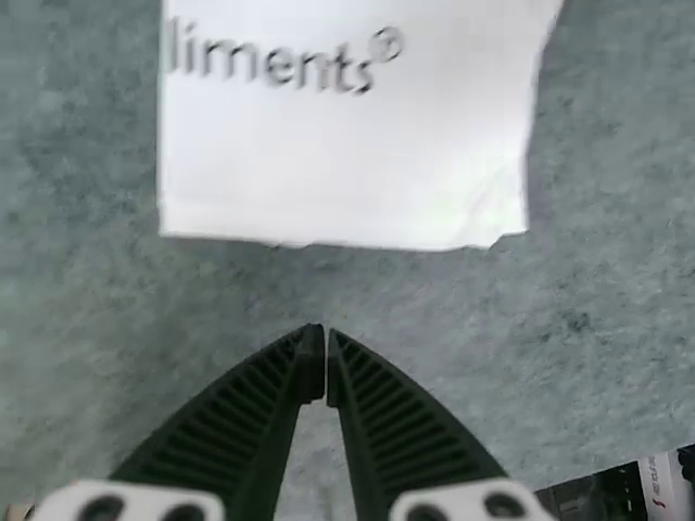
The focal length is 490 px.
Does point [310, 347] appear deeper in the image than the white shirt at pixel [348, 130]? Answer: No
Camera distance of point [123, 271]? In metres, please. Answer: It's about 0.234 m away.
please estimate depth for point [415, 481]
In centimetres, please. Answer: 8.2 cm from the camera.
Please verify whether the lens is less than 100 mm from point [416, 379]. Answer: No
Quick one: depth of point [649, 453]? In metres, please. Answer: Approximately 0.293 m.
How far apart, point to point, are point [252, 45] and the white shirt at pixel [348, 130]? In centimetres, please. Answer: approx 5.1 cm
